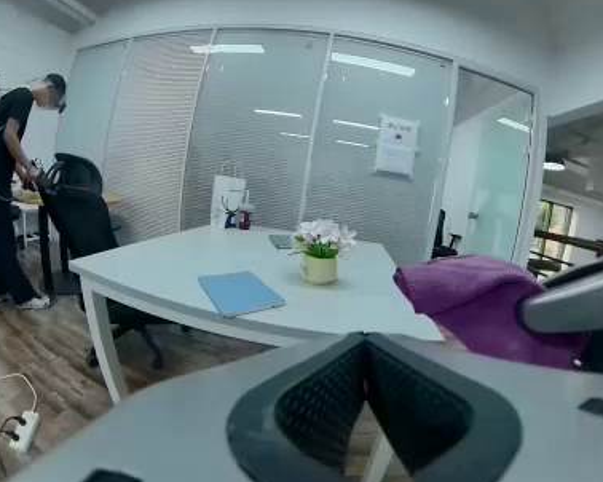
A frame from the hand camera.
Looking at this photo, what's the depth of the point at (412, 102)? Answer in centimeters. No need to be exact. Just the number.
165
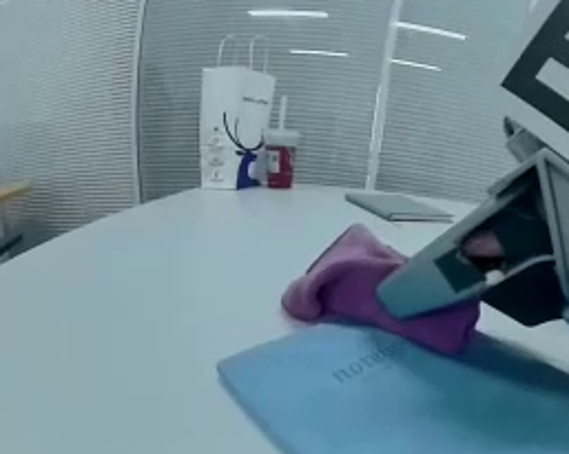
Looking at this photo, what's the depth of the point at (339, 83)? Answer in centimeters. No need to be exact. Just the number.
144
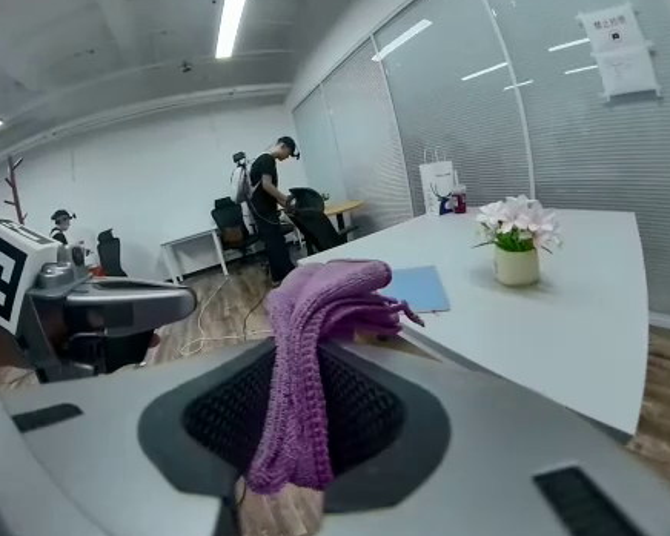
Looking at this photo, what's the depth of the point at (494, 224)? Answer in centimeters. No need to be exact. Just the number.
47
